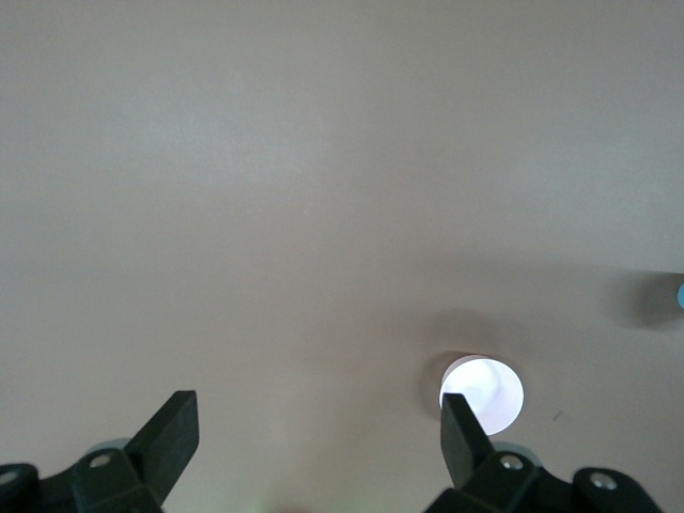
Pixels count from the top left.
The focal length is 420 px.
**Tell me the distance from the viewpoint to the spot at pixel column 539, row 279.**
60.1 centimeters

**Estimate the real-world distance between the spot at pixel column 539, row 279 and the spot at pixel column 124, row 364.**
64.4 centimeters

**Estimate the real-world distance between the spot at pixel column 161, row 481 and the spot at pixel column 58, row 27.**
67.7 centimeters

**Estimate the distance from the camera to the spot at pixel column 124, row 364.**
64.3 centimeters

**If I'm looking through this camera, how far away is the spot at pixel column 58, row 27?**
56.4 centimeters

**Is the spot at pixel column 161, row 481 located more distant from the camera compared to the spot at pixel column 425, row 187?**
no

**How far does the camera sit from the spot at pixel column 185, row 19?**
55.7 centimeters

